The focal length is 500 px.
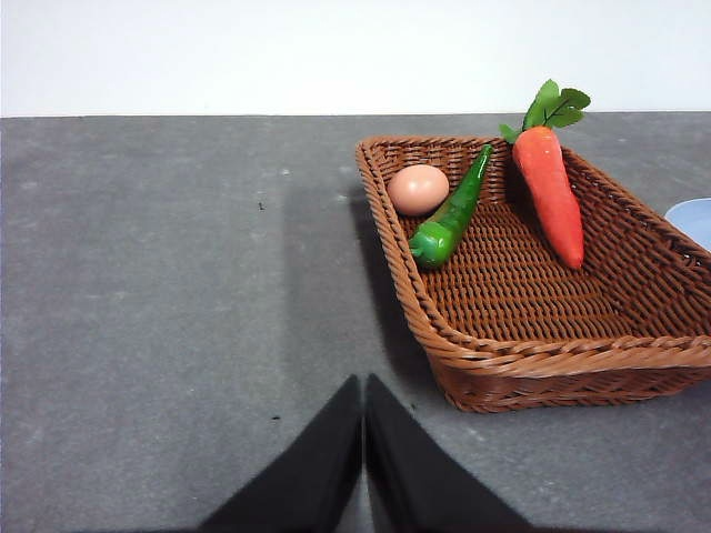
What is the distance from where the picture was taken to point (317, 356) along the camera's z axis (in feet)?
1.010

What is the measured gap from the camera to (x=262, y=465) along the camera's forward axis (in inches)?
9.58

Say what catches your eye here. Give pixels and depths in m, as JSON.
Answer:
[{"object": "egg", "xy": [419, 189], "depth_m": 0.423}, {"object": "green pepper", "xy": [450, 217], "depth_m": 0.381}, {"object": "carrot", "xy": [552, 192], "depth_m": 0.407}]

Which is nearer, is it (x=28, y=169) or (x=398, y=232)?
(x=398, y=232)

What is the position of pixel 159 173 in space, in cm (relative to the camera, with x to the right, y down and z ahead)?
(-21.1, -9.6, 52.2)

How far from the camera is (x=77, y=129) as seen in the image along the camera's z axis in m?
0.624

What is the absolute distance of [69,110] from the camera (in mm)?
659

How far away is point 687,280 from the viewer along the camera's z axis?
0.309m

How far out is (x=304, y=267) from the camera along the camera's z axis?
15.42 inches

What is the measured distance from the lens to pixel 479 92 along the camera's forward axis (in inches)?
29.96

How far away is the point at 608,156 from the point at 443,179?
0.322 metres

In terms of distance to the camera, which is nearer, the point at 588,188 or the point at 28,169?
the point at 588,188

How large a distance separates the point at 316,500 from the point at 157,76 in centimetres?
69.9

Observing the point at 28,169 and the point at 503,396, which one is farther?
the point at 28,169

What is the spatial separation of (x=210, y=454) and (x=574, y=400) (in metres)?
0.190

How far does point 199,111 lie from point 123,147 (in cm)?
14.4

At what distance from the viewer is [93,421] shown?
0.855 feet

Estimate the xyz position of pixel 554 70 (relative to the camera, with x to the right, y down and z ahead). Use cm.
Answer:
(28.8, -29.7, 76.6)
